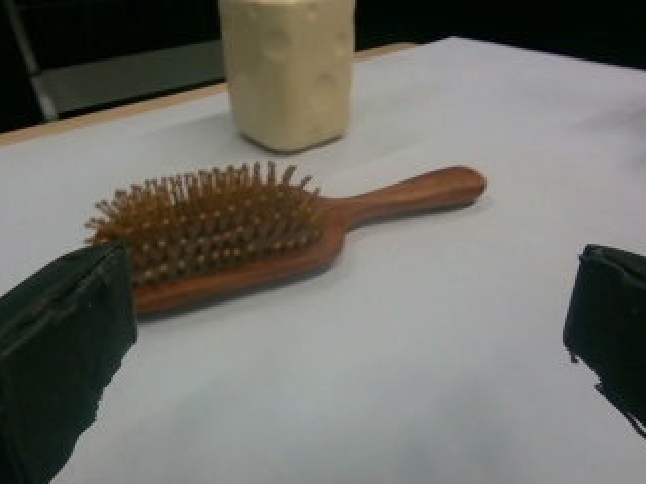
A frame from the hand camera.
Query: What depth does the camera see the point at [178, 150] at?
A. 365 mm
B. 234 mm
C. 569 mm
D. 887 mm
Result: A
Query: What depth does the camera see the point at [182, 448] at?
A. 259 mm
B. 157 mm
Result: B
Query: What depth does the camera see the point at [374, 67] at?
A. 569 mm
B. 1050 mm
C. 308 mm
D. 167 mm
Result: A
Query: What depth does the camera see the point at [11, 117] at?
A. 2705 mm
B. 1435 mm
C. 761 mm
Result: B
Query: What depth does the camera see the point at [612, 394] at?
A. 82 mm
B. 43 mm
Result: A
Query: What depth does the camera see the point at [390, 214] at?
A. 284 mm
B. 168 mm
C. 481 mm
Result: A
